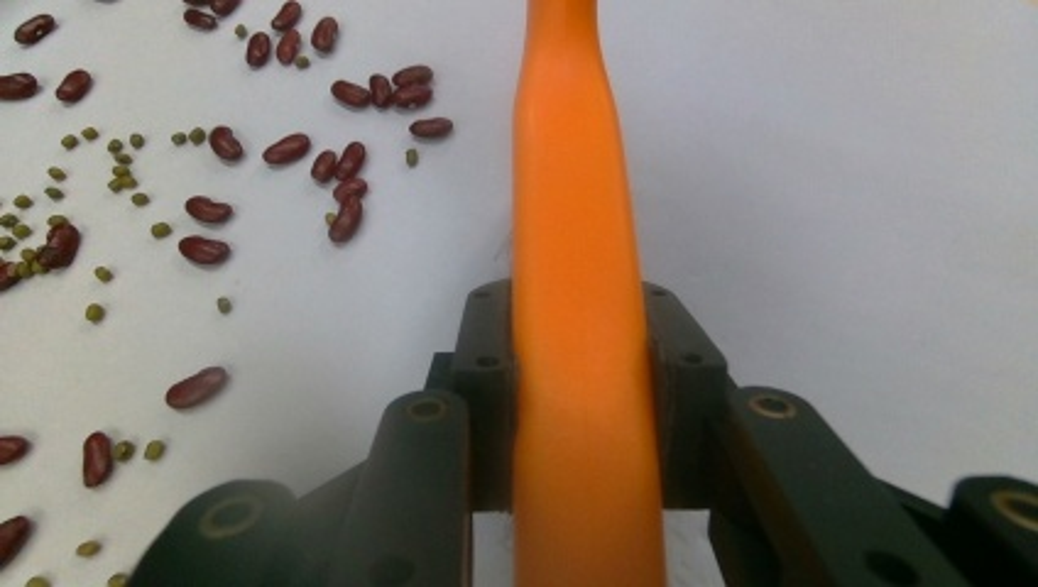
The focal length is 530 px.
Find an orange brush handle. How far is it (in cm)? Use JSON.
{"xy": [586, 485], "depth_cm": 7.3}
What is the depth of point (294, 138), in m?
0.185
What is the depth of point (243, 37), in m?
0.211
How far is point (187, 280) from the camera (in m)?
0.168
